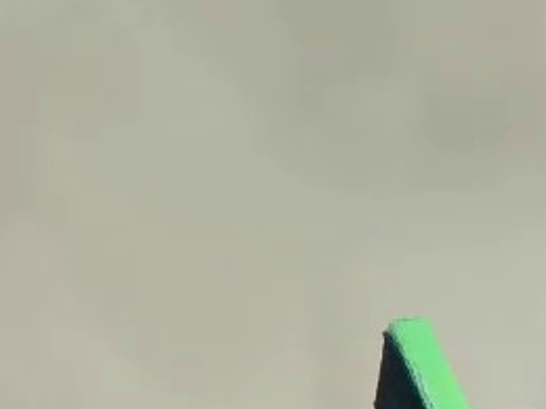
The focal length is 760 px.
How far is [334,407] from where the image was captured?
368 millimetres

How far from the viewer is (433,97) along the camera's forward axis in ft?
1.514

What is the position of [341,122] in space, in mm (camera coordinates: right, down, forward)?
(41, -48, 449)

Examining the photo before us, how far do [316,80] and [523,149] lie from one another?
13.5 cm

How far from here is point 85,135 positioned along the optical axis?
436 mm

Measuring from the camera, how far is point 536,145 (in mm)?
449

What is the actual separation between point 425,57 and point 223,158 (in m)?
0.150

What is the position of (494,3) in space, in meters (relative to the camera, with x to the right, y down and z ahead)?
(0.157, -0.137, 0.504)

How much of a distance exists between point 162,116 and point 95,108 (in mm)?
42

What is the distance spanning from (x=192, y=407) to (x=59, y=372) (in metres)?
0.069

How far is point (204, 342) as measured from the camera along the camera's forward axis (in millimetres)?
380

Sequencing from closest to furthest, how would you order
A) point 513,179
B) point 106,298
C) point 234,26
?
1. point 106,298
2. point 513,179
3. point 234,26

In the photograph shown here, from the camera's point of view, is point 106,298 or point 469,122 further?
point 469,122

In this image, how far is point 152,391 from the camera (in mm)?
366

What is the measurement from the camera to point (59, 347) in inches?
14.73

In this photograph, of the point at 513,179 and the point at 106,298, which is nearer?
the point at 106,298

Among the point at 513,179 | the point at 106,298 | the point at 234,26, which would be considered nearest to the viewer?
the point at 106,298

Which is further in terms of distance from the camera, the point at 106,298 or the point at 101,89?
the point at 101,89

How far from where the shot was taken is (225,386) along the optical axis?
370 millimetres

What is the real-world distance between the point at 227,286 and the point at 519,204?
0.175 meters

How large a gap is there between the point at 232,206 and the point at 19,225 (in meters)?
0.118

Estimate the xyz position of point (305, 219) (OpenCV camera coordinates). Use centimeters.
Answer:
(1.8, 0.8, 41.8)

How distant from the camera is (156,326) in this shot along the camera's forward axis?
0.383 m
